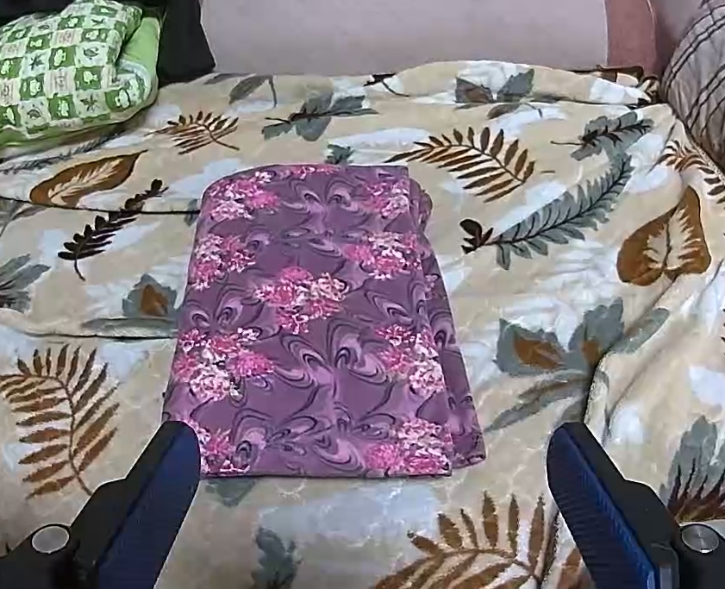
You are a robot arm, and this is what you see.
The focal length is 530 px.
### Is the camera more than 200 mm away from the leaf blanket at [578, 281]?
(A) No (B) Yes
B

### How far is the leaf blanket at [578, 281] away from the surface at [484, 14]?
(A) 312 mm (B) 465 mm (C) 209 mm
B

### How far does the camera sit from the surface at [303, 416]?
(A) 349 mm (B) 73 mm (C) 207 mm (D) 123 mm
A

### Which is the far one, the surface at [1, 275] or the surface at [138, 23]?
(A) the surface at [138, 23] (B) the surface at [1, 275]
A

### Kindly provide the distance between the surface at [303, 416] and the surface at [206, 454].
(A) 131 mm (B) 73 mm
B

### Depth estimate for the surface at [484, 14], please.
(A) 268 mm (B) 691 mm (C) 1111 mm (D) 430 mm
B

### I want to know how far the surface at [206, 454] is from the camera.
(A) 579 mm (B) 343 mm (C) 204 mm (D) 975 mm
B

